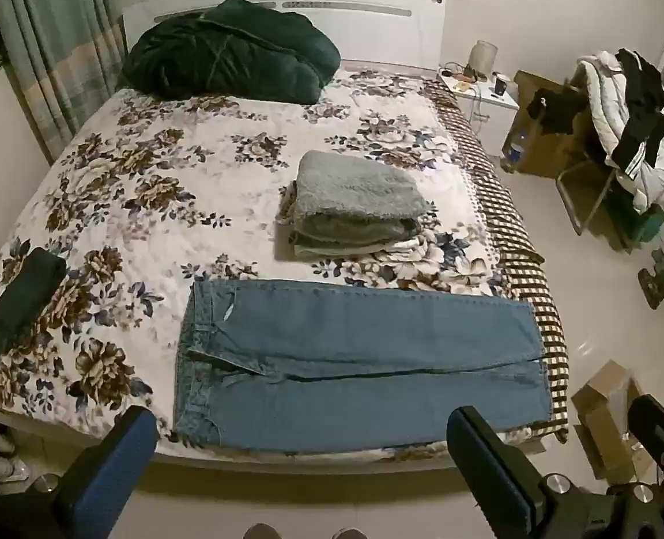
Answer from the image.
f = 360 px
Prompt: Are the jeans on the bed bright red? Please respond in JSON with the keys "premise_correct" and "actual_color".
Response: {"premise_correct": false, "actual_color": "blue"}

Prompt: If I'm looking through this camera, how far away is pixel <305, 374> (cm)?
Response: 69.4 centimeters

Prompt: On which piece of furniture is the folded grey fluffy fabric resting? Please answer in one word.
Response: Bed

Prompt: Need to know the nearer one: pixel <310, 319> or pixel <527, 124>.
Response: pixel <310, 319>

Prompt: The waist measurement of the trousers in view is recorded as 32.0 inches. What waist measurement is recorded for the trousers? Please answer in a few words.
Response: 32.0 inches

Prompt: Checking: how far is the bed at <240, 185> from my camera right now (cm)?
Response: 99.5 centimeters

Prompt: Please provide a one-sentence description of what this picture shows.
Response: A pair of blue jeans is laid out on a bed with a floral cover, along with other folded or bundled fabric items, in a room with a bedside table and a chair piled with clothes.

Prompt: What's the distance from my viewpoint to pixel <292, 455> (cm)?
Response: 62.7 centimeters

